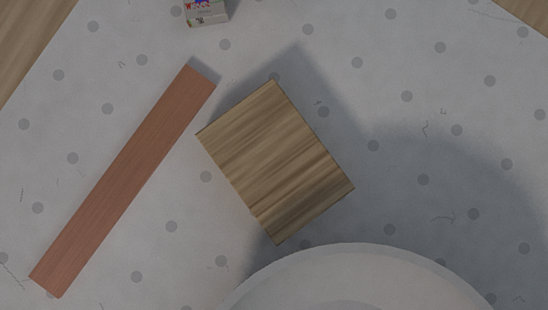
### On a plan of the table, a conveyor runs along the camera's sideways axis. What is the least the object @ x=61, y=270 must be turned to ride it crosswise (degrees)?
37

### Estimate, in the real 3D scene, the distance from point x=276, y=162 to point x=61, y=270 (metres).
0.131

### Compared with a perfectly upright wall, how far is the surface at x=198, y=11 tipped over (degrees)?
90

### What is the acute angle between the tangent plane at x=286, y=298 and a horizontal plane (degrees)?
39

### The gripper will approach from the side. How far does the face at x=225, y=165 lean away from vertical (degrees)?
90

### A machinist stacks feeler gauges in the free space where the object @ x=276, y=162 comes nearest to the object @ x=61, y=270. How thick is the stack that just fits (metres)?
0.009

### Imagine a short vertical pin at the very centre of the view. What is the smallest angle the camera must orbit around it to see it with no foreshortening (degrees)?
88

